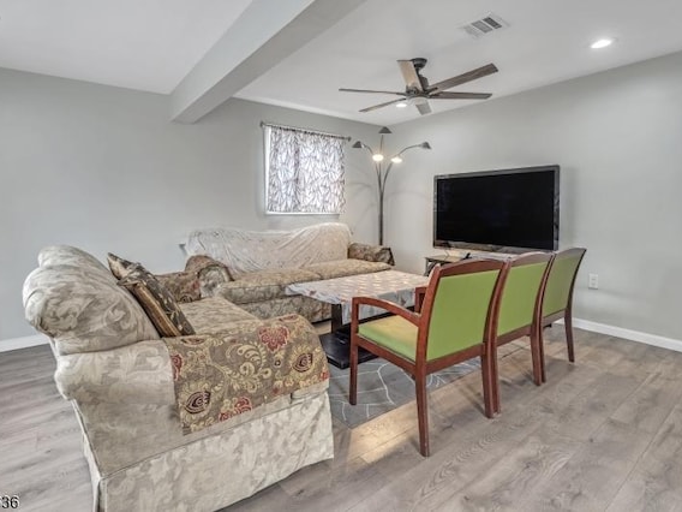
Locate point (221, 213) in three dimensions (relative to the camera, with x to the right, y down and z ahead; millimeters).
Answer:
(-1323, -472, 4194)

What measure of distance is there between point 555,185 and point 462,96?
133cm

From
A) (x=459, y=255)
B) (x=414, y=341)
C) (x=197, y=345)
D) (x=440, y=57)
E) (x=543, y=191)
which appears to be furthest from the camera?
(x=459, y=255)

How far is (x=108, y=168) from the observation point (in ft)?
11.6

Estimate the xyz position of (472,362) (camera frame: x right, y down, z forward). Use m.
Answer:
(0.99, 0.80, 2.87)

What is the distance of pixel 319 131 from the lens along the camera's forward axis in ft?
15.8

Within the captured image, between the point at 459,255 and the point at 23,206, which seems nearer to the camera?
the point at 23,206

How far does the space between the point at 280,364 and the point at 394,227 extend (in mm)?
4190

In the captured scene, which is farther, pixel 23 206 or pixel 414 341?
pixel 23 206

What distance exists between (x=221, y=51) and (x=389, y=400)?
2.55 m

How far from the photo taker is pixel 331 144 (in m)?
4.92

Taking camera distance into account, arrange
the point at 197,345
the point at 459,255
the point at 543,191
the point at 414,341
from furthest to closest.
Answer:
the point at 459,255 > the point at 543,191 > the point at 414,341 > the point at 197,345

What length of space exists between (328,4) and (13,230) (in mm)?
3222

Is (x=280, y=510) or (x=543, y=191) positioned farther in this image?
(x=543, y=191)

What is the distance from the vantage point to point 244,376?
1.44m

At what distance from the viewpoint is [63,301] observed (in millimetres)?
1134

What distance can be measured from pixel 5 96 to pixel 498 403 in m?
4.31

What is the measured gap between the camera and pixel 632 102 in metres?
3.26

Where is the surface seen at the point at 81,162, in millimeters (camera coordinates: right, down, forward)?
(-2350, -841, 3416)

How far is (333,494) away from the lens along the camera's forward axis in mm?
1551

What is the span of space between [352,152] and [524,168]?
2.27m

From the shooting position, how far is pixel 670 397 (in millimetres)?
2342

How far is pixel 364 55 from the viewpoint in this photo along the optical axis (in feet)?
9.78
